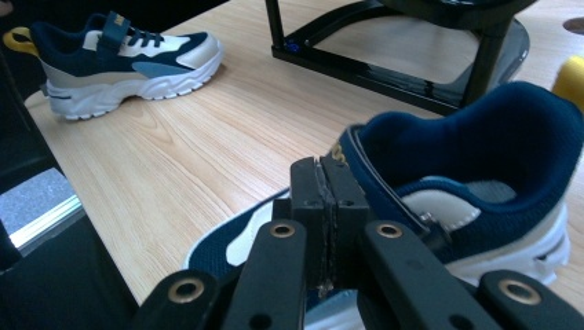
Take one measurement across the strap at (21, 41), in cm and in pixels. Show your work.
Actual span ≈ 2.8 cm
Endpoints: (19, 52), (25, 28)
Span in the image = √((25 − 19)² + (52 − 28)²) = 25 px
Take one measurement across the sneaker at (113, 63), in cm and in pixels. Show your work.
Actual span ≈ 20.2 cm
Endpoints: (45, 73), (221, 48)
Span in the image = √((221 − 45)² + (73 − 48)²) = 178 px
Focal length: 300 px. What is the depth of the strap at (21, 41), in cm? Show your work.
Depth = focal length × actual span / span in the image = 300 × 2.8 / 25 = 33.6 cm
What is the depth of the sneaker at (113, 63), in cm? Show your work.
Depth = focal length × actual span / span in the image = 300 × 20.2 / 178 = 34.0 cm
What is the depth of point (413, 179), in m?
0.176
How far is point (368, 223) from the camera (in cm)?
7.5
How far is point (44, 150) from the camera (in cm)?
37.7
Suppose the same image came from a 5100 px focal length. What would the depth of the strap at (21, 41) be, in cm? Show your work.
Depth = focal length × actual span / span in the image = 5100 × 2.8 / 25 = 571.2 cm
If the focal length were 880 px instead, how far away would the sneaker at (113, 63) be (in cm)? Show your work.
Depth = focal length × actual span / span in the image = 880 × 20.2 / 178 = 99.9 cm
